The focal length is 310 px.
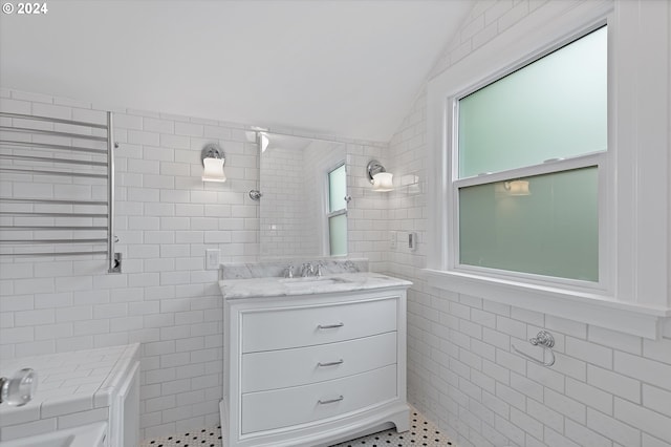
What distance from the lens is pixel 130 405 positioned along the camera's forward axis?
1779mm

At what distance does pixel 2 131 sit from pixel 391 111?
2399mm

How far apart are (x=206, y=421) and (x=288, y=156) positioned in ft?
6.34

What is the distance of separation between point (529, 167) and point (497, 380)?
116cm

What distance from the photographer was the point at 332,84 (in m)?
2.14

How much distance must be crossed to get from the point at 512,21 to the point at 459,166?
0.81m

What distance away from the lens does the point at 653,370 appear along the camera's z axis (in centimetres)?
110

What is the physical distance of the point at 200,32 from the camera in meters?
1.70

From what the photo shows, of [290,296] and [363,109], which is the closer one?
[290,296]

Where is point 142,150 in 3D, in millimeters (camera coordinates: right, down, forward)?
(-1240, -467, 1975)

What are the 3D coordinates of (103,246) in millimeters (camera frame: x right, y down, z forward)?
(-1416, 137, 1879)

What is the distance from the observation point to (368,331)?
6.50 ft

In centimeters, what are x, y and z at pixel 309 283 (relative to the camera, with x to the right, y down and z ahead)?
(-17, 40, 205)

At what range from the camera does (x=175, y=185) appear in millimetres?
2047

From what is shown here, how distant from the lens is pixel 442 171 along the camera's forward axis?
208cm

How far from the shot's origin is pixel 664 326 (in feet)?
3.51

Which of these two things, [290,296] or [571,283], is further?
[290,296]

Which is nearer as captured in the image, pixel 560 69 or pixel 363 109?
pixel 560 69

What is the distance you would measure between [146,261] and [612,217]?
2454 millimetres

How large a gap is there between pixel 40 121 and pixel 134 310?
1.20 metres

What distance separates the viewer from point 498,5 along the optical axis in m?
1.69
